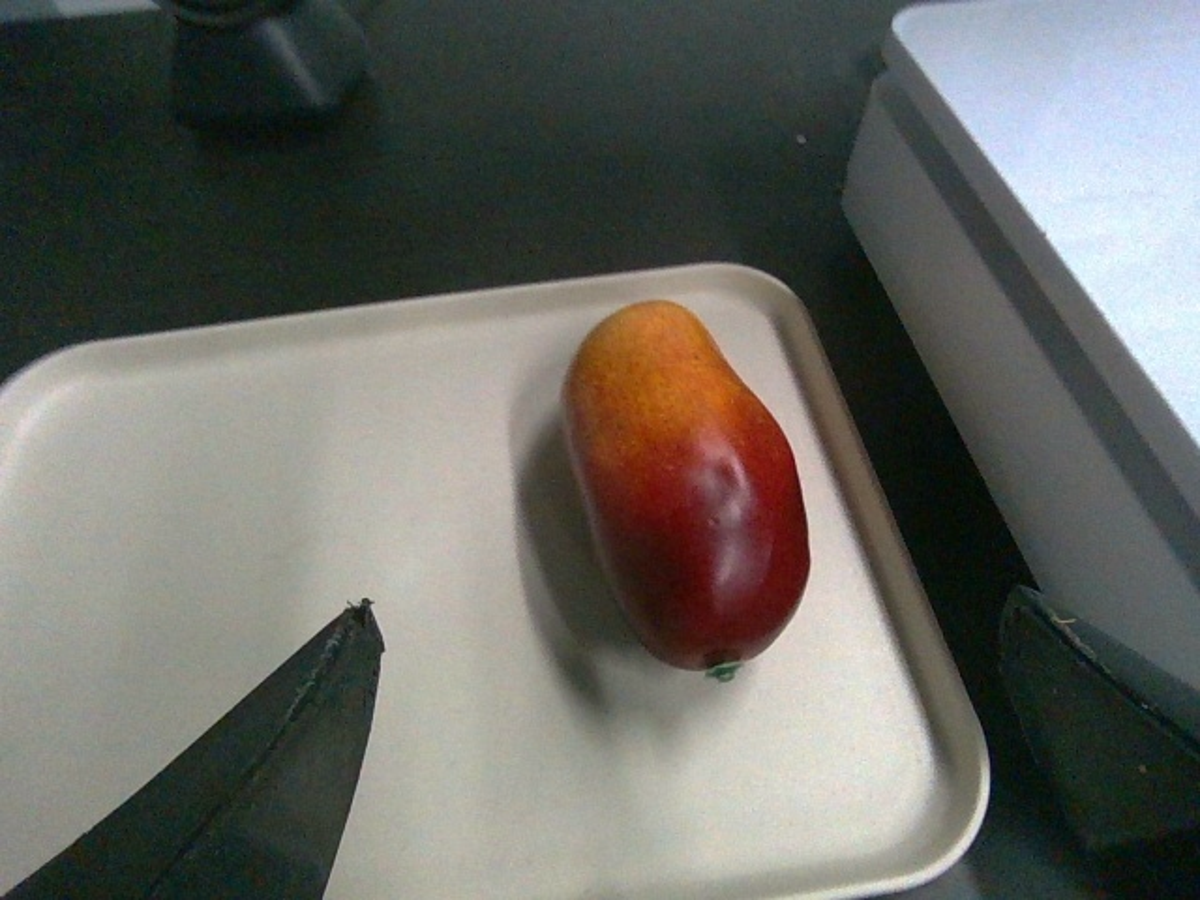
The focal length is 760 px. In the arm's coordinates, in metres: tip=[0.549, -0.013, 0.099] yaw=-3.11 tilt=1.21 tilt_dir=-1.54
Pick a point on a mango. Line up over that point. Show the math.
Mango: at (685, 484)
Going straight down, the gripper lands at: (673, 836)
Gap right in the image ≈ 0.006 m
Gap up in the image ≈ 0.067 m
Image right, in the arm's axes = (cos(yaw), sin(yaw)) = (cos(-3.11), sin(-3.11)) = (-1.000, -0.032)
Image up, in the arm's axes = (-sin(yaw), cos(yaw)) = (0.032, -1.000)
Move = gap right × image right + gap up × image up = 0.006 × (-1.000, -0.032) + 0.067 × (0.032, -1.000) = (-0.004, -0.067) m
New position = tip + move = (0.549, -0.013) + (-0.004, -0.067) = (0.545, -0.080) m
Length of the move = √((-0.004)² + (-0.067)²) = 0.067 m
Lined up already (within 0.02 m)? 0.067 ≥ 0.02, so no
